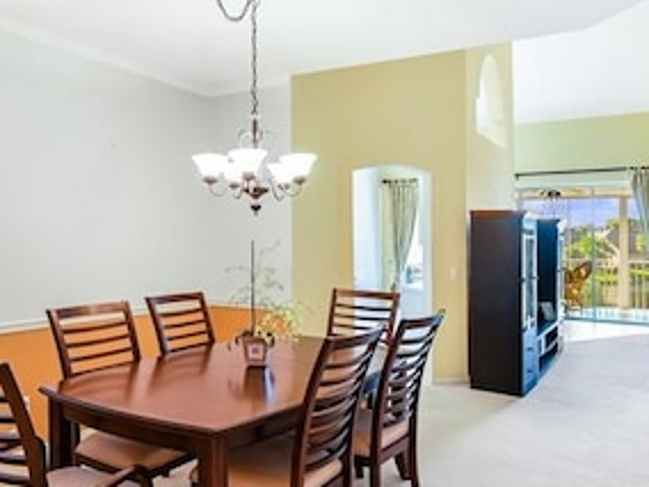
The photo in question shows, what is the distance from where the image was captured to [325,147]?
18.7 feet

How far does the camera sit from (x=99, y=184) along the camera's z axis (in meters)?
4.53

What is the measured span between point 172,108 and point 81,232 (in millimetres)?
1490

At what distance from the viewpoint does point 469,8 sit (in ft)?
12.9

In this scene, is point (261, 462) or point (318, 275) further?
point (318, 275)

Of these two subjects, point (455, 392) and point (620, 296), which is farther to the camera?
point (620, 296)

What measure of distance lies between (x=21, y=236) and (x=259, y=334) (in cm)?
190

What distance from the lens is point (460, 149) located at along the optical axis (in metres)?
5.41

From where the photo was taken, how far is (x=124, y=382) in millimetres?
2681

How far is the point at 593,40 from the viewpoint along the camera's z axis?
660 cm

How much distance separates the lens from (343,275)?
5.67 meters

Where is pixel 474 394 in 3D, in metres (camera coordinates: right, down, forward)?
(1.24, 1.28, 5.44)

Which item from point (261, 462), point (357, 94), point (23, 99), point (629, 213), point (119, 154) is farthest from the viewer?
point (629, 213)

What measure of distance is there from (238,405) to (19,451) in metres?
0.80

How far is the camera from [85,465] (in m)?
2.64

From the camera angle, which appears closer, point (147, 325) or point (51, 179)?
point (51, 179)

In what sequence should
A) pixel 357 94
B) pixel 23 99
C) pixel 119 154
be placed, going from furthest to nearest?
pixel 357 94 → pixel 119 154 → pixel 23 99

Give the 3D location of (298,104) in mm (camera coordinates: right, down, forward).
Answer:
(-271, -1281, 5673)

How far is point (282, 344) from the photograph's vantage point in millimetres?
3587

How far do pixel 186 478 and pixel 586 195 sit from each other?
26.6 ft

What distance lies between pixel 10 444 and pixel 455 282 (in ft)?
14.3

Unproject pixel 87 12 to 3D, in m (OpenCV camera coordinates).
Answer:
(-1.49, -1.44, 3.72)

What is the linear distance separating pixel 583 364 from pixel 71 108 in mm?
5629
